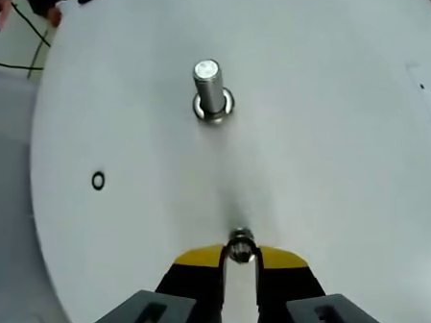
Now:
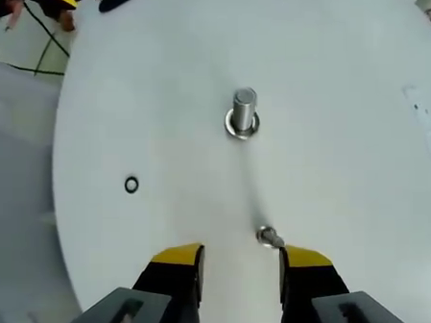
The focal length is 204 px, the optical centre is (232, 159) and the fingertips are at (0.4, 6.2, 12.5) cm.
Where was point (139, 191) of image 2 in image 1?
[106, 188]
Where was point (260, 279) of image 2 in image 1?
[235, 283]
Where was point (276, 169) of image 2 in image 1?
[258, 158]
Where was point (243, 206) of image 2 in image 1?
[216, 201]
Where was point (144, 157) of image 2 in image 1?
[112, 150]
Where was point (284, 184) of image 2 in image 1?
[267, 174]
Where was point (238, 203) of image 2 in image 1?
[210, 198]
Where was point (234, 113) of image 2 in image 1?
[200, 93]
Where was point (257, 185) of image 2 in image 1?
[235, 176]
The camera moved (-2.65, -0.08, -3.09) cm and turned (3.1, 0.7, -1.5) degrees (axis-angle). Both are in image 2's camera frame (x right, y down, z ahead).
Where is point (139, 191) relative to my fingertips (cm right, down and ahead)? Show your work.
Match in image 1: (106, 188)
Lens distortion: too large to triangulate
Depth by eye ~ 20.1 cm
Right of the camera ~ -9.9 cm
Down from the camera ~ 3.5 cm
From the fingertips = (right, down, depth) - fingertips = (-9.9, 3.5, 20.1) - (0.4, 6.2, 12.5) = (-10.3, -2.7, 7.6) cm
Between the fingers? no
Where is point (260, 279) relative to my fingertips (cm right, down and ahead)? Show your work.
Match in image 1: (235, 283)
Lens distortion: too large to triangulate
Depth by eye ~ 17.9 cm
Right of the camera ~ 2.9 cm
Down from the camera ~ 12.1 cm
From the fingertips = (right, down, depth) - fingertips = (2.9, 12.1, 17.9) - (0.4, 6.2, 12.5) = (2.5, 5.9, 5.4) cm
Between the fingers? no
